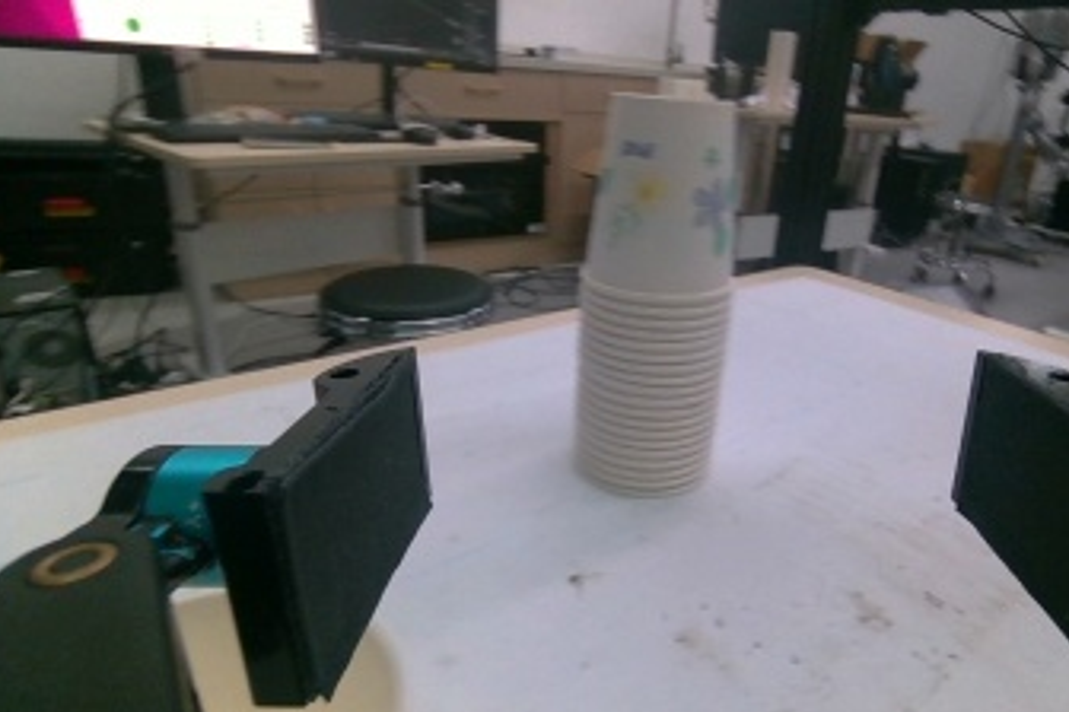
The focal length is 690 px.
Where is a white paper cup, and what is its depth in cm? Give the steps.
Location: (666, 205)
Endpoints: (655, 290), (674, 100)
Size in pixels = √((674 − 655)² + (290 − 100)²) = 191 px
Actual size ≈ 7.6 cm
Depth = focal length × actual size / size in pixels = 690 × 7.6 / 191 = 27.5 cm
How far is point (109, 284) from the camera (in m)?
2.26
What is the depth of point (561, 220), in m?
2.97
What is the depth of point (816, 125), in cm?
136.9
